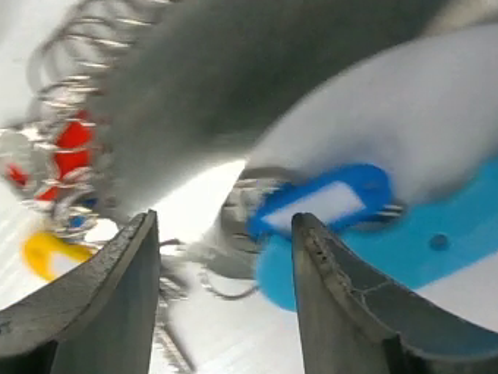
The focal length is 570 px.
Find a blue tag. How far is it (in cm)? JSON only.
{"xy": [347, 194], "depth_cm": 18.0}
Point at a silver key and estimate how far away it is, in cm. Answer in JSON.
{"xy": [166, 341], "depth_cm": 22.2}
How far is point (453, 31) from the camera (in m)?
0.16
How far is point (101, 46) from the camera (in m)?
0.18
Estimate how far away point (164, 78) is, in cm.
17.8
